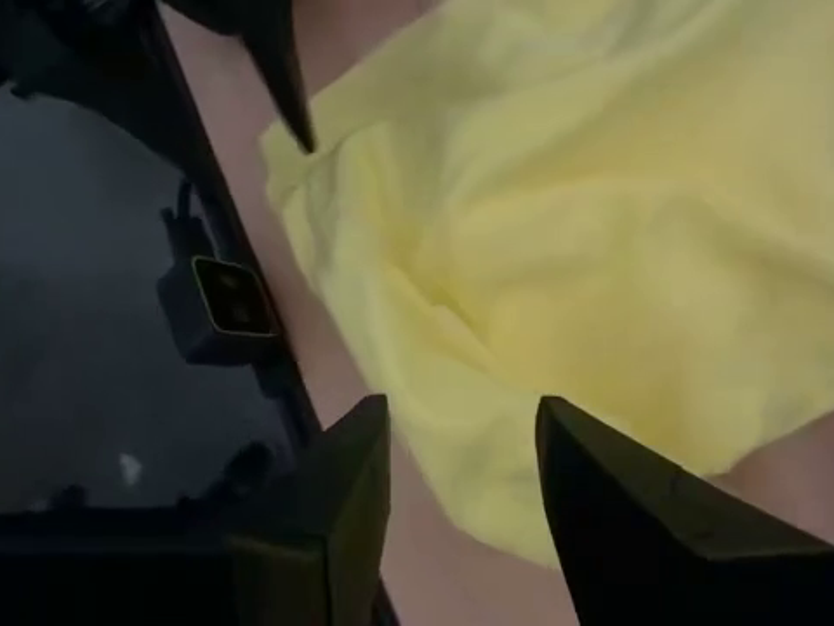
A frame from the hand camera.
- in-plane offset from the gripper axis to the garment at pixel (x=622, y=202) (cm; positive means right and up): [+7, +2]
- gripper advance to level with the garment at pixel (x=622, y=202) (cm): 11
